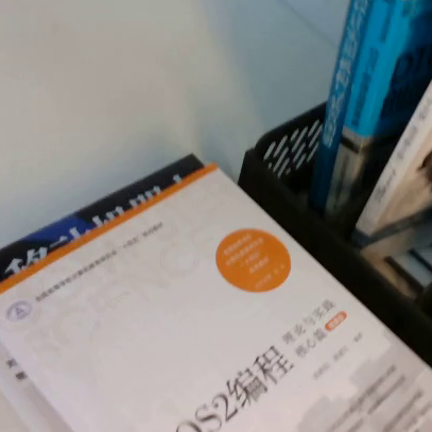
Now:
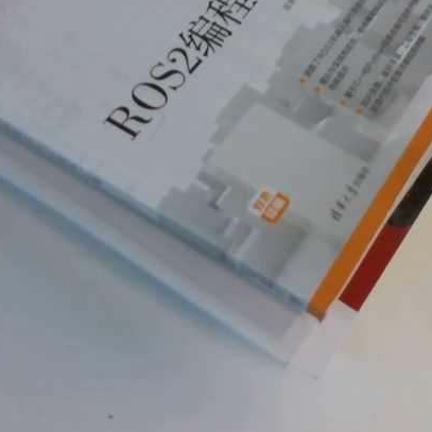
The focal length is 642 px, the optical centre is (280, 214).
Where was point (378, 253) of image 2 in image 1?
out of view
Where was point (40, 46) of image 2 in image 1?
[117, 367]
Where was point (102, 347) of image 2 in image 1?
out of view
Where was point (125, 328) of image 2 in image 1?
out of view
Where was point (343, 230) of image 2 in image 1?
out of view
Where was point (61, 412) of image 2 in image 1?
out of view
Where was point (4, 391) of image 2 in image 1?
out of view
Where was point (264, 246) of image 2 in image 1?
out of view
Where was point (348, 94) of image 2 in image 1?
out of view
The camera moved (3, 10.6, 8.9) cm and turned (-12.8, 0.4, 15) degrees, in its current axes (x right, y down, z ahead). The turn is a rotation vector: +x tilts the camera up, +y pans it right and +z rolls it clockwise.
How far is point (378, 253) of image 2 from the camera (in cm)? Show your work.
Same point in image 1: out of view, so can't triangulate
Estimated depth ≈ 30.7 cm
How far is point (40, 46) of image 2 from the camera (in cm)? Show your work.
Same point in image 1: (117, 367)
Lens distortion: small
Without the rotation = (117, 367) rotated by (12.8, -0.4, -15) degrees = (143, 258)
Shift in y = 258 - 46 = 212 px
Pixels from centre = 258 - 214 = 44 px
Depth = (focal length * move down - pixels from centre * move ahead) / shift = (642 * 10.6 - 44 * 8.9) / 212 = (6805.2 - 391.6) / 212 = 6413.6 / 212 = 30.3 cm
